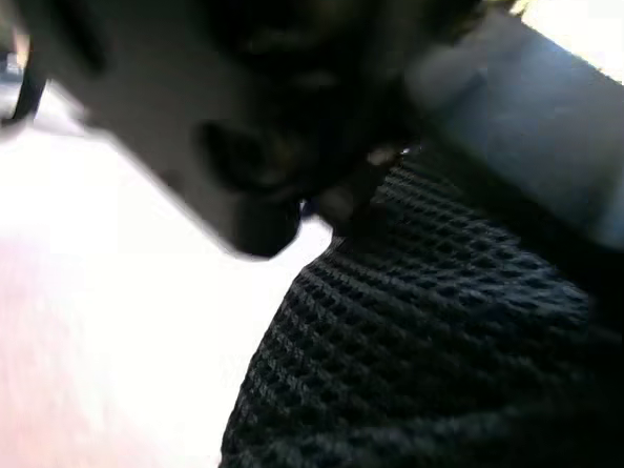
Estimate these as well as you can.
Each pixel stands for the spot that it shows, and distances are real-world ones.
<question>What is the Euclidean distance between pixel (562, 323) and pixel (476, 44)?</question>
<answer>About 0.043 m.</answer>
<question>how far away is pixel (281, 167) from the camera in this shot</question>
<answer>About 0.064 m.</answer>
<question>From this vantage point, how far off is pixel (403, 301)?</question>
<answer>About 0.071 m.</answer>
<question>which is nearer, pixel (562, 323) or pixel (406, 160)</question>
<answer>Pixel (562, 323).</answer>
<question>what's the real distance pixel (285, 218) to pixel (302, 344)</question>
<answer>About 0.023 m.</answer>
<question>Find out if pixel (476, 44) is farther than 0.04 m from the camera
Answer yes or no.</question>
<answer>Yes.</answer>
